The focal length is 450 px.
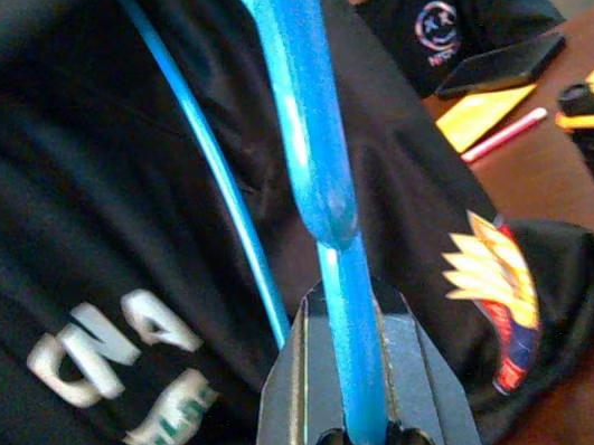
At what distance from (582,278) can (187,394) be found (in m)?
0.216

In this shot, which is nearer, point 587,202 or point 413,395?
point 413,395

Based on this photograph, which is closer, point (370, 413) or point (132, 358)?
point (370, 413)

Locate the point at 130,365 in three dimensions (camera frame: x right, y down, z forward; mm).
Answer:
(-68, 58, 187)

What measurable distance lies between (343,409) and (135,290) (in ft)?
0.435

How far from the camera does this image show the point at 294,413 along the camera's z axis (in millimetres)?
66

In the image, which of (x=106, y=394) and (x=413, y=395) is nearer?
(x=413, y=395)

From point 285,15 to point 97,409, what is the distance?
0.192m

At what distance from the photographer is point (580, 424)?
228mm

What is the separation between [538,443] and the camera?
0.773 feet

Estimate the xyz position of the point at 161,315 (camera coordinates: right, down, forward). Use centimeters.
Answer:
(-5.3, 3.7, 18.1)

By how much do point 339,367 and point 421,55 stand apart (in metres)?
0.868

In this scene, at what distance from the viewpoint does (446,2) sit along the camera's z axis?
784 millimetres

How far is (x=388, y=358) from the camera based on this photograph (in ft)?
0.241

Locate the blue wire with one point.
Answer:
(341,299)

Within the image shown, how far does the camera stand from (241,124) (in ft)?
0.505

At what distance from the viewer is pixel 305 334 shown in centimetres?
7.9

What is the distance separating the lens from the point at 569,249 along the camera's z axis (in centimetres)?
24.7
